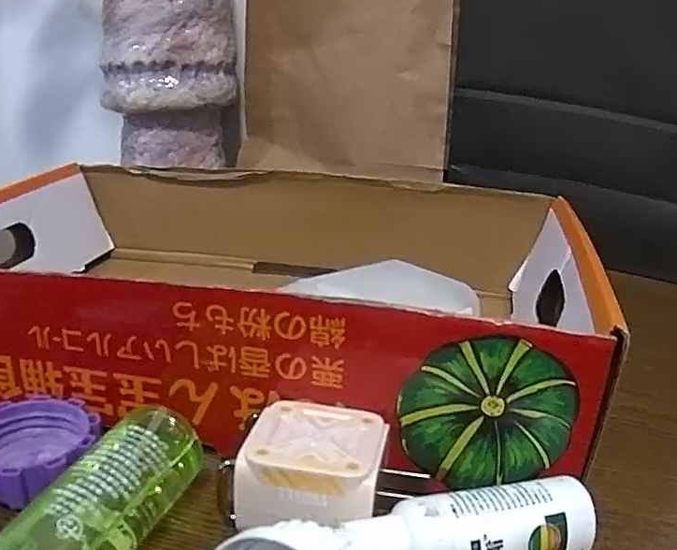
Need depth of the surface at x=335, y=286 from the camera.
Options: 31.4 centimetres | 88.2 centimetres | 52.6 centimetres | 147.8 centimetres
31.4 centimetres
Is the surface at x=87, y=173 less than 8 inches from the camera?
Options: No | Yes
No
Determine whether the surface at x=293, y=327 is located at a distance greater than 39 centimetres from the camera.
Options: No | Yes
No
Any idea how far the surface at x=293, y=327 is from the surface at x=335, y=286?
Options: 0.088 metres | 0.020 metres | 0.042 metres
0.088 metres
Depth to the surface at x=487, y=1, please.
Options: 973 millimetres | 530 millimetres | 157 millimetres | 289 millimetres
530 millimetres
